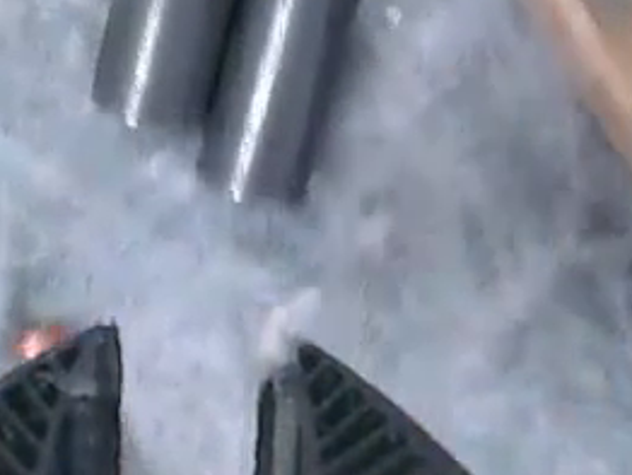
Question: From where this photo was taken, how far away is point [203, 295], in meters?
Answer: Along the camera's viewing axis, point [203, 295] is 0.177 m out.

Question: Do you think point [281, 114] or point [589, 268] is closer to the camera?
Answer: Of point [281, 114] and point [589, 268], the one in front from the camera's view is point [281, 114].

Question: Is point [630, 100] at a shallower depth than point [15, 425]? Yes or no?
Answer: No

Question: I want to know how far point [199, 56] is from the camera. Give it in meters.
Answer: The depth of point [199, 56] is 0.154 m.

